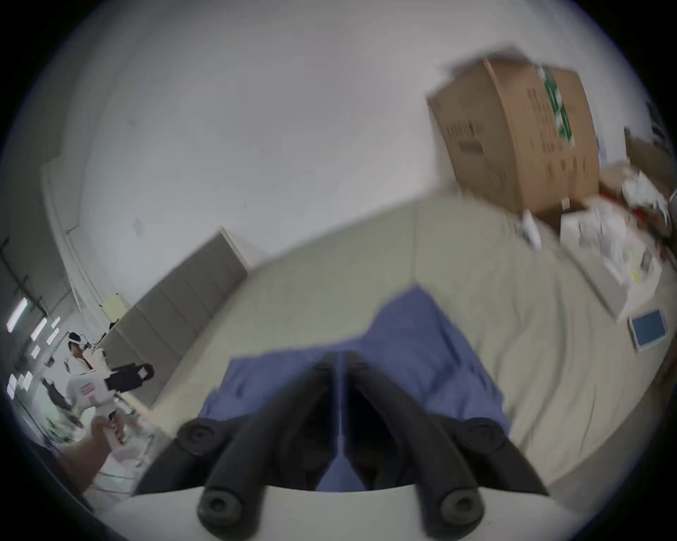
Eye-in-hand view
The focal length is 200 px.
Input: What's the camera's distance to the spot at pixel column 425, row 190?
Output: 101.4cm.
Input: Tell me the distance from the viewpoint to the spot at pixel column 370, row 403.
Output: 6.4cm.
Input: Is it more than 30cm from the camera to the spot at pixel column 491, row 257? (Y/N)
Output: Y.
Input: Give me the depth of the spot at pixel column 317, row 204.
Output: 115.1cm.
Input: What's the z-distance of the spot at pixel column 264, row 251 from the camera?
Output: 137.2cm.
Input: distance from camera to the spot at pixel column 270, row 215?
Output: 122.1cm.
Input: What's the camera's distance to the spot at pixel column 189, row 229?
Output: 135.5cm.
